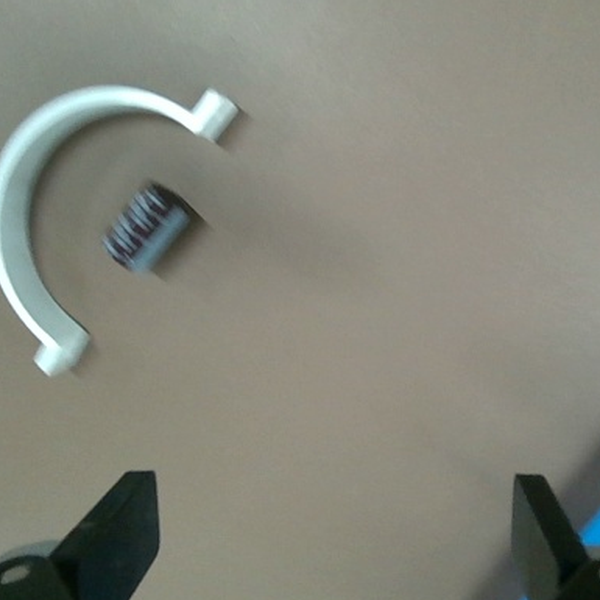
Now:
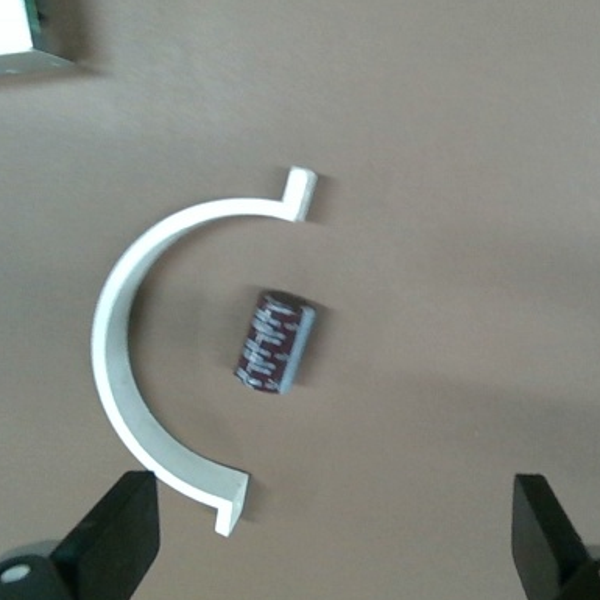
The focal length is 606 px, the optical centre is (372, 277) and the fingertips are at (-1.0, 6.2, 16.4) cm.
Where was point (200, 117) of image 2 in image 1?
[161, 19]
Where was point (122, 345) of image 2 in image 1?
[26, 181]
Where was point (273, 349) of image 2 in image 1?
[139, 232]
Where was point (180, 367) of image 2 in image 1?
[65, 218]
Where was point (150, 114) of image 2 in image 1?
[123, 0]
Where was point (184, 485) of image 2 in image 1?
[26, 315]
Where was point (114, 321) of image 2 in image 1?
[23, 157]
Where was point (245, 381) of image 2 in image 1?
[108, 249]
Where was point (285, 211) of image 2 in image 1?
[193, 122]
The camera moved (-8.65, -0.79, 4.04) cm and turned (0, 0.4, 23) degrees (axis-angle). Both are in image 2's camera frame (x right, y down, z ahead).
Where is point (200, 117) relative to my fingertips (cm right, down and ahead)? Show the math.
Same point in image 1: (161, 19)
Lens distortion: small
Corrected for the turn = (161, 19) rotated by (0, -0.4, -23) degrees = (72, 122)
Shift in x = 72 - 200 = -128 px
Pixels from centre = 72 - 372 = -300 px
Depth = (focal length * move right - pixels from centre * move ahead) / shift = (606 * (-8.65) - (-300) * 4.04) / (-128) = (-5241.9 - (-1212)) / (-128) = -4029.9 / (-128) = 31.5 cm
Right of the camera = (x - centre x) * depth / focal length = (200 - 372) * 31.5 / 606 = -8.9 cm
Down from the camera = (y - centre y) * depth / focal length = (117 - 277) * 31.5 / 606 = -8.3 cm
Offset = (right, down, depth) - fingertips = (-8.9, -8.3, 31.5) - (-1.0, 6.2, 16.4) = (-7.9, -14.5, 15.1) cm
Between the fingers? no
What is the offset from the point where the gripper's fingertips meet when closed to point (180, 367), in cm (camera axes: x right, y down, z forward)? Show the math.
Same point in image 1: (65, 218)
Lens distortion: small
Corrected for the turn = (65, 218) rotated by (0, -0.4, -23) degrees = (61, 344)
Shift in x = 61 - 180 = -119 px
Pixels from centre = 61 - 372 = -311 px
Depth = (focal length * move right - pixels from centre * move ahead) / shift = (606 * (-8.65) - (-311) * 4.04) / (-119) = (-5241.9 - (-1256.44)) / (-119) = -3985.46 / (-119) = 33.5 cm
Right of the camera = (x - centre x) * depth / focal length = (180 - 372) * 33.5 / 606 = -10.6 cm
Down from the camera = (y - centre y) * depth / focal length = (367 - 277) * 33.5 / 606 = 5.0 cm
Offset = (right, down, depth) - fingertips = (-10.6, 5.0, 33.5) - (-1.0, 6.2, 16.4) = (-9.6, -1.2, 17.1) cm
Between the fingers? no
